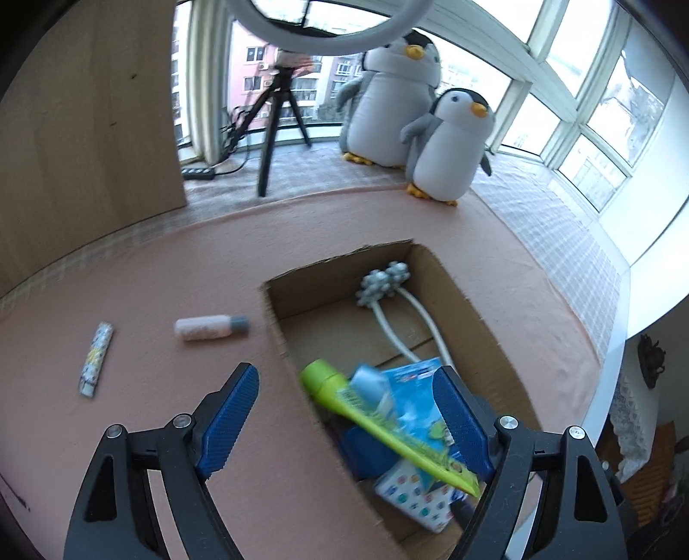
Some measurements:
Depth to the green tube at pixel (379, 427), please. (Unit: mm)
166

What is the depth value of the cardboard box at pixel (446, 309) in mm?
259

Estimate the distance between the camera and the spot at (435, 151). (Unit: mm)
359

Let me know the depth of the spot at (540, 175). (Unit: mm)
858

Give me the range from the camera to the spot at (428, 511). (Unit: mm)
148

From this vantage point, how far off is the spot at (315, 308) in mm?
264

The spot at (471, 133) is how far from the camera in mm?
323

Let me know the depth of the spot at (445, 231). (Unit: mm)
395

